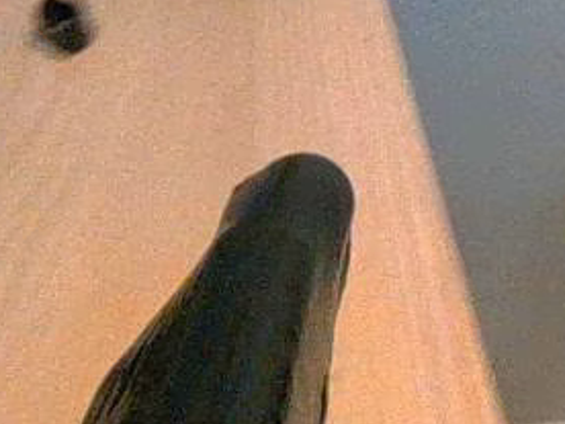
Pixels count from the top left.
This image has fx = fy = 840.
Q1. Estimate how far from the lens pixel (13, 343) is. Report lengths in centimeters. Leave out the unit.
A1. 19.5

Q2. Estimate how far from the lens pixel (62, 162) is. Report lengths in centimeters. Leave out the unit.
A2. 24.6

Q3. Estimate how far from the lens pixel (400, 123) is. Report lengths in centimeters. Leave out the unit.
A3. 24.6

